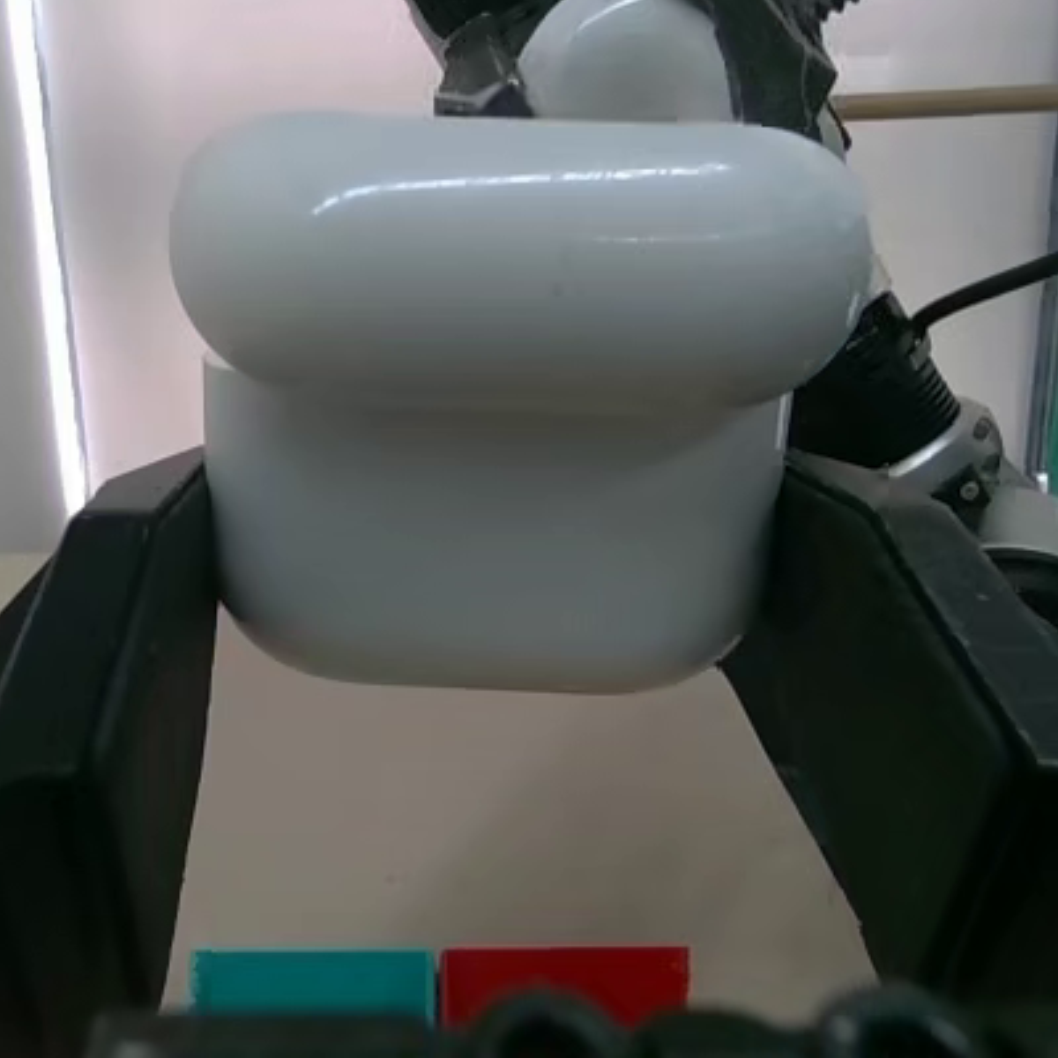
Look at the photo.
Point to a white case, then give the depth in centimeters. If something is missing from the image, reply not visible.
(498, 427), 8.4 centimeters
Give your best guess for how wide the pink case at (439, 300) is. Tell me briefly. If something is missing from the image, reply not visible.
not visible
